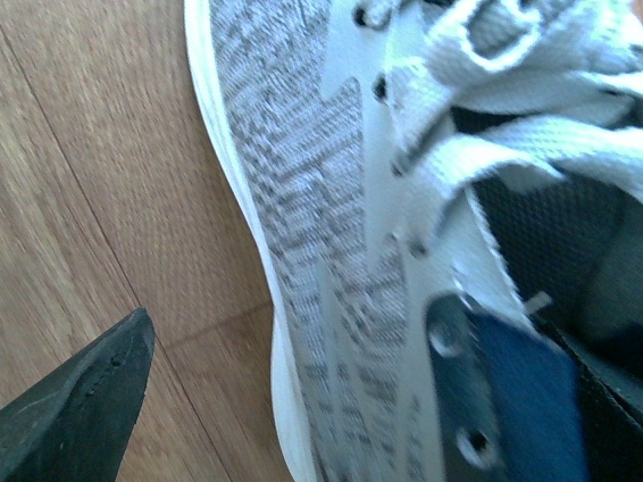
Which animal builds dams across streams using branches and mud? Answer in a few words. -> The beaver
How far should the end effector advance along its axis to be level with the grey sneaker located at (305, 212)? -> Counting only the direction the gripper points, the grey sneaker located at (305, 212) is ahead of the jaw tips by 0.9 cm.
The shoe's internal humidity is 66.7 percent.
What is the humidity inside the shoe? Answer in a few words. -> 66.7 percent
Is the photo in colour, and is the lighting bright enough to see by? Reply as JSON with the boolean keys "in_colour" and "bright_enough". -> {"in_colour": true, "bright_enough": true}
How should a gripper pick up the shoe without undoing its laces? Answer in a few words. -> Grip its side, avoiding the laces.
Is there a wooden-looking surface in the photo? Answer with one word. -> Yes
on the wrist cam picture how far up or down is the grey sneaker located at (305, 212) from where the fingers aim -> The up/down move of the end effector in its own frame that lines it up with the grey sneaker located at (305, 212) is 2.4 cm up.
